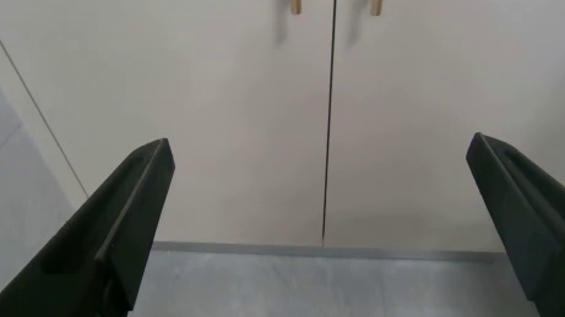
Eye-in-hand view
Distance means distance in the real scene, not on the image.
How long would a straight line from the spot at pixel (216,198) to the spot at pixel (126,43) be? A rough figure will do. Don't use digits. Thirty-one centimetres.
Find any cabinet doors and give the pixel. (330,77)
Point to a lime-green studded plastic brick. Not visible.
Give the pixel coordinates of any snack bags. Not in frame.
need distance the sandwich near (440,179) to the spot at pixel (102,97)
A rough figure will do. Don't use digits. Sandwich not visible.
